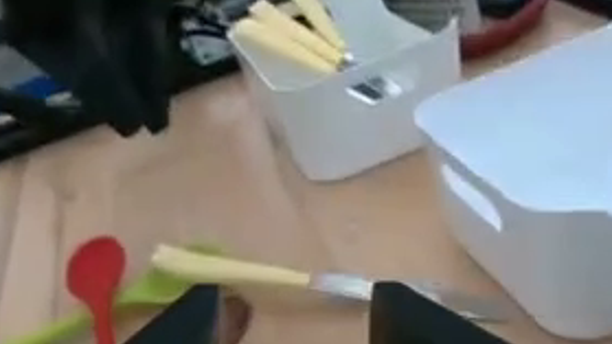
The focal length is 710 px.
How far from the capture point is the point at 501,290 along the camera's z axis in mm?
388

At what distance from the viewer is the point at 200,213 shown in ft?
1.78

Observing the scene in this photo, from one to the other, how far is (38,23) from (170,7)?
7.0 cm

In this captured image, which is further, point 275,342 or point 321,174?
point 321,174

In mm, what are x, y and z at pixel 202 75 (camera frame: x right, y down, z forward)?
(-116, -107, 787)

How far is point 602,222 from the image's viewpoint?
1.001 ft

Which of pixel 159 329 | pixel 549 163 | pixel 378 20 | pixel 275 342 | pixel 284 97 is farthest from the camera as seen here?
pixel 378 20

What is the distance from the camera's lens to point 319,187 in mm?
531

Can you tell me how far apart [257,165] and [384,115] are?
0.13 metres

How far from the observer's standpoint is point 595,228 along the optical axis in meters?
0.31

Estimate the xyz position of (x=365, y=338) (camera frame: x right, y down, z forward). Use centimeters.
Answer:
(3.0, 8.9, 38.2)

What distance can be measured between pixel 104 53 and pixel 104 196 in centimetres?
32.3

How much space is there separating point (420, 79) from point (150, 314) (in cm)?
24.1

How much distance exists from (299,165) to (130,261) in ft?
0.47

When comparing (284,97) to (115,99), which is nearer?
(115,99)

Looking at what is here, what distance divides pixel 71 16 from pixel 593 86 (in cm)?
30.0

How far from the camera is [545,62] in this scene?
0.42 metres

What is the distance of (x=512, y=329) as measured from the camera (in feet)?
1.19

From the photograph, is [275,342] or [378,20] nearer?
[275,342]

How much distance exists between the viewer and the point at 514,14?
0.66 m

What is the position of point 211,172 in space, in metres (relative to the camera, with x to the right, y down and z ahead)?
(-0.082, 0.000, 0.602)

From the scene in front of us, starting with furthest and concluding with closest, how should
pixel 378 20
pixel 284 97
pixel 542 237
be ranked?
pixel 378 20 > pixel 284 97 > pixel 542 237

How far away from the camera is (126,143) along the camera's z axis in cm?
70.8
